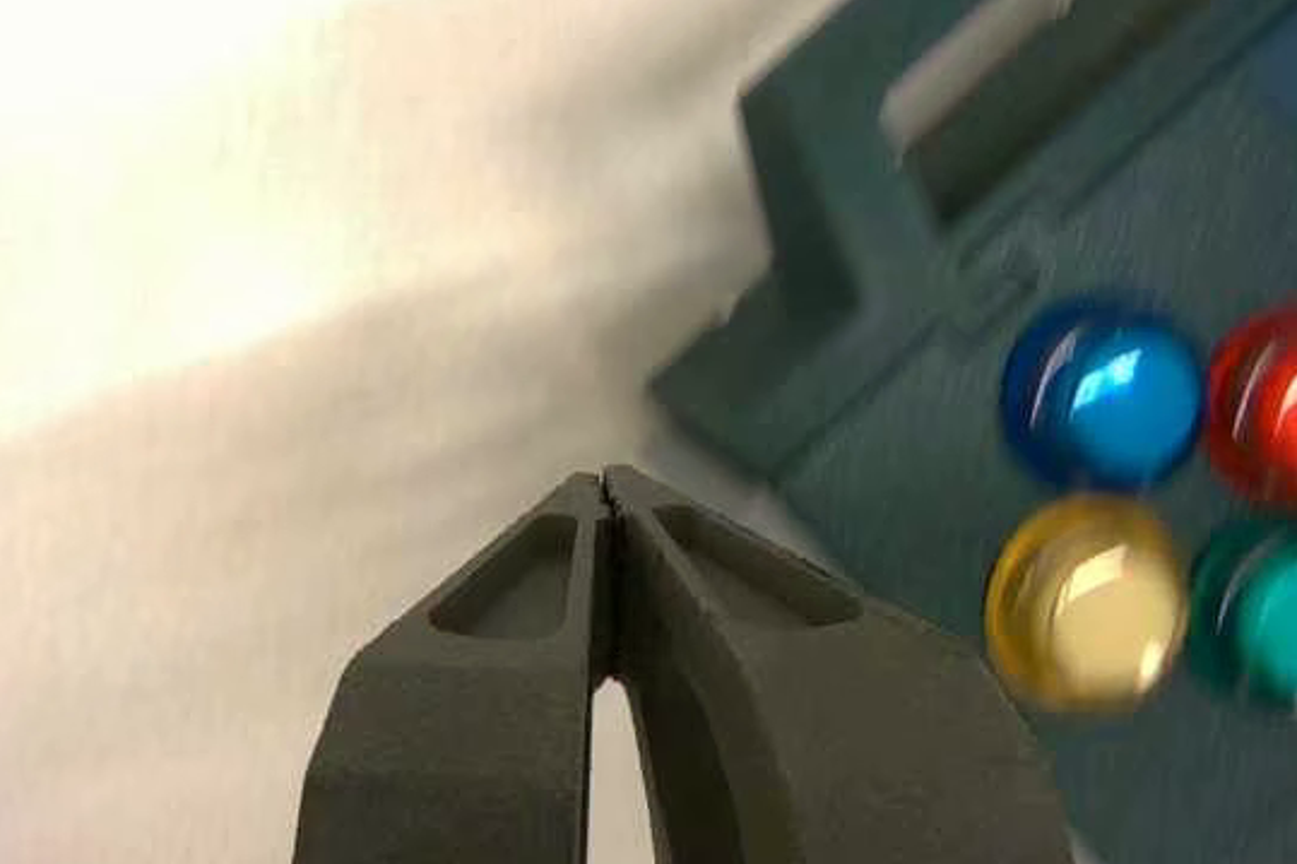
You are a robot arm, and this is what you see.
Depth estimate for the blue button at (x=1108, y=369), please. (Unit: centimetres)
16.3

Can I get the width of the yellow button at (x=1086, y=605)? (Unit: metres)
0.031

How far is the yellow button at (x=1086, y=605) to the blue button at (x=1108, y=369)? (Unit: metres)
0.038

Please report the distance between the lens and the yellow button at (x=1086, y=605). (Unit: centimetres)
16.4

